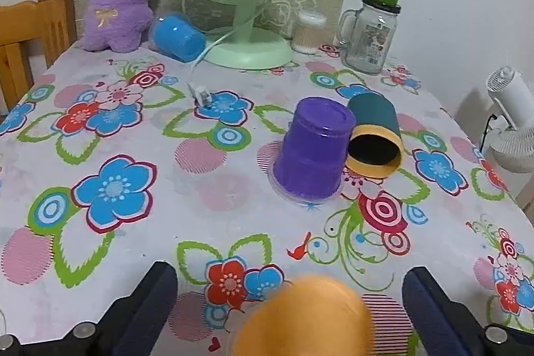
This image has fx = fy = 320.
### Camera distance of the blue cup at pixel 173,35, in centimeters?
Its depth is about 44.0 cm.

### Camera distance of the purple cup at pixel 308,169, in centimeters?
Its depth is about 27.1 cm.

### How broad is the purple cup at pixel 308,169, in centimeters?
I'd put it at 5.7 cm.

